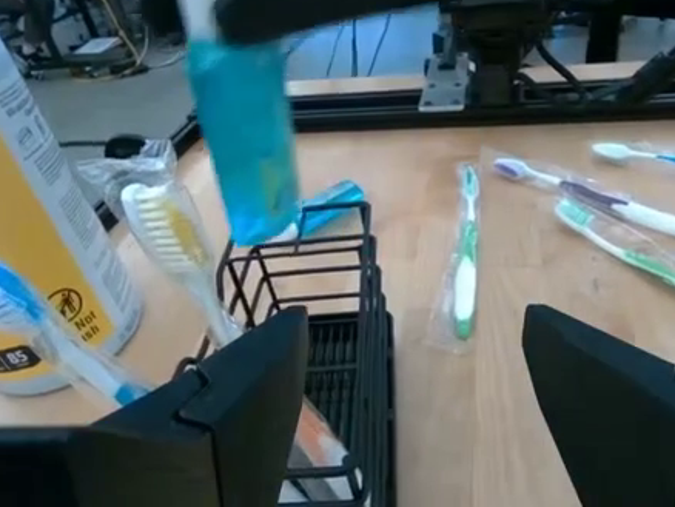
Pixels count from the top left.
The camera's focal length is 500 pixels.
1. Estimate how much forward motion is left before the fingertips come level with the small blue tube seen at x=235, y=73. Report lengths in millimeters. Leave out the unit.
41
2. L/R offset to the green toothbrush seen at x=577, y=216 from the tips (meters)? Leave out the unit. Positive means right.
0.153
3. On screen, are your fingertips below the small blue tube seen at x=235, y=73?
yes
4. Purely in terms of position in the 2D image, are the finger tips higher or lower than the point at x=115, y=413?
higher
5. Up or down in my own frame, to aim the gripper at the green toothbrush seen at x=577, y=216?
down
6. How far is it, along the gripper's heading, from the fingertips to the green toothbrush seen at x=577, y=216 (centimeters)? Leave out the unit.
27.6
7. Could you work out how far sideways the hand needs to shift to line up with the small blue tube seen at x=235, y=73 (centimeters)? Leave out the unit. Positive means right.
-4.5
